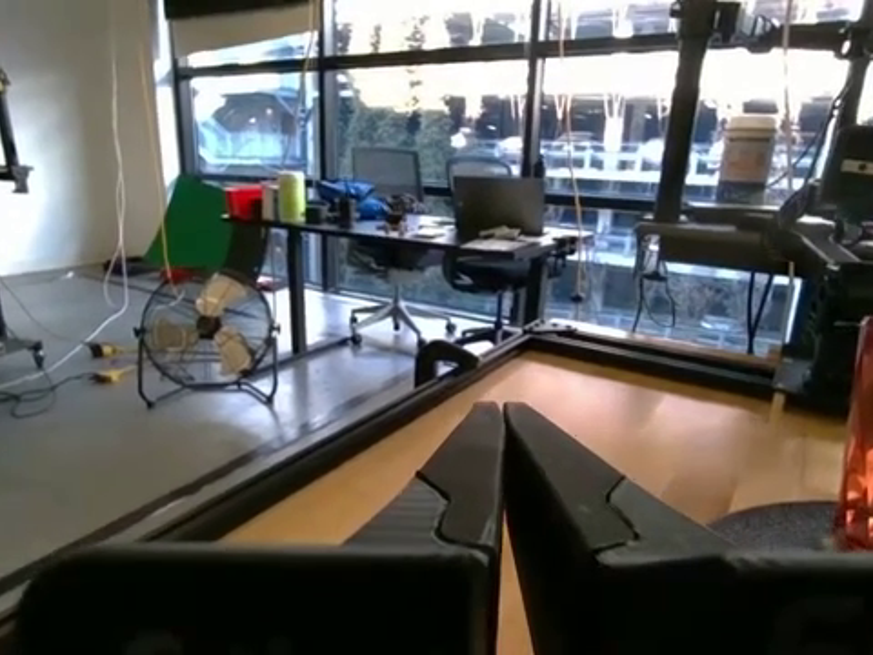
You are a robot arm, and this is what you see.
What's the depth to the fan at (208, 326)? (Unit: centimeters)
237.1
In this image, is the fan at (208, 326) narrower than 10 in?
nope
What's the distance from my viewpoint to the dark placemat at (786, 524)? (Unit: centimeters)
42.3
